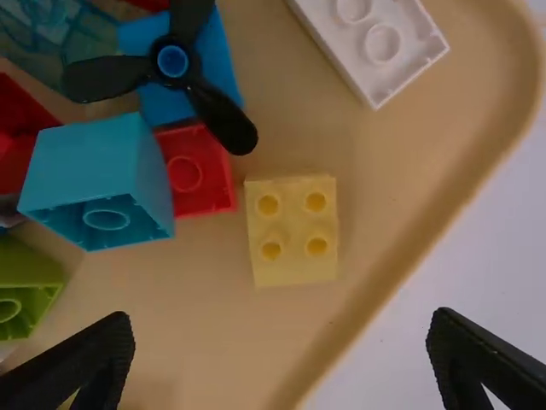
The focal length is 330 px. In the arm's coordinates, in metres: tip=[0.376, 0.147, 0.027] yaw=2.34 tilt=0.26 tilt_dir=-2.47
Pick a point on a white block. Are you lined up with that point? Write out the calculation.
White block: pixel (375, 43)
Where the gripper would land: (279, 280)
Gap right in the picture: about 0.034 m
Gap up in the picture: about 0.085 m
Picture right, in the arm's axes = (cos(yaw), sin(yaw)) = (cos(2.34), sin(2.34)) = (-0.696, 0.718)
Picture up, in the arm's axes = (-sin(yaw), cos(yaw)) = (-0.718, -0.696)
Move = gap right * picture right + gap up * picture up = 0.034 * (-0.696, 0.718) + 0.085 * (-0.718, -0.696) = (-0.085, -0.035) m
New position = tip + move = (0.376, 0.147) + (-0.085, -0.035) = (0.291, 0.112) m
Length of the move = sqrt((-0.085)^2 + (-0.035)^2) = 0.092 m
Lined up (within 0.02 m)? 0.092 >= 0.02, so no
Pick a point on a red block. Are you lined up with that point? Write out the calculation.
Red block: pixel (194, 168)
Where the gripper would land: (279, 280)
Gap right in the picture: about -0.030 m
Gap up in the picture: about 0.043 m
Picture right, in the arm's axes = (cos(yaw), sin(yaw)) = (cos(2.34), sin(2.34)) = (-0.696, 0.718)
Picture up, in the arm's axes = (-sin(yaw), cos(yaw)) = (-0.718, -0.696)
Move = gap right * picture right + gap up * picture up = -0.030 * (-0.696, 0.718) + 0.043 * (-0.718, -0.696) = (-0.010, -0.051) m
New position = tip + move = (0.376, 0.147) + (-0.010, -0.051) = (0.366, 0.096) m
Length of the move = sqrt((-0.010)^2 + (-0.051)^2) = 0.052 m
Lined up (within 0.02 m)? 0.052 >= 0.02, so no
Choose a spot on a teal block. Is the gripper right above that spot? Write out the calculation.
Teal block: pixel (98, 178)
Where the gripper would land: (279, 280)
Gap right in the picture: about -0.052 m
Gap up in the picture: about 0.042 m
Picture right, in the arm's axes = (cos(yaw), sin(yaw)) = (cos(2.34), sin(2.34)) = (-0.696, 0.718)
Picture up, in the arm's axes = (-sin(yaw), cos(yaw)) = (-0.718, -0.696)
Move = gap right * picture right + gap up * picture up = -0.052 * (-0.696, 0.718) + 0.042 * (-0.718, -0.696) = (0.006, -0.067) m
New position = tip + move = (0.376, 0.147) + (0.006, -0.067) = (0.382, 0.080) m
Length of the move = sqrt(0.006^2 + (-0.067)^2) = 0.067 m
Lined up (within 0.02 m)? 0.067 >= 0.02, so no
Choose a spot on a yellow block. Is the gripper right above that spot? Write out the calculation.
Yellow block: pixel (293, 231)
Where the gripper would land: (279, 280)
Gap right in the picture: about 0.006 m
Gap up in the picture: about 0.021 m
Picture right, in the arm's axes = (cos(yaw), sin(yaw)) = (cos(2.34), sin(2.34)) = (-0.696, 0.718)
Picture up, in the arm's axes = (-sin(yaw), cos(yaw)) = (-0.718, -0.696)
Move = gap right * picture right + gap up * picture up = 0.006 * (-0.696, 0.718) + 0.021 * (-0.718, -0.696) = (-0.019, -0.010) m
New position = tip + move = (0.376, 0.147) + (-0.019, -0.010) = (0.357, 0.137) m
Length of the move = sqrt((-0.019)^2 + (-0.010)^2) = 0.021 m
Lined up (within 0.02 m)? 0.021 >= 0.02, so no
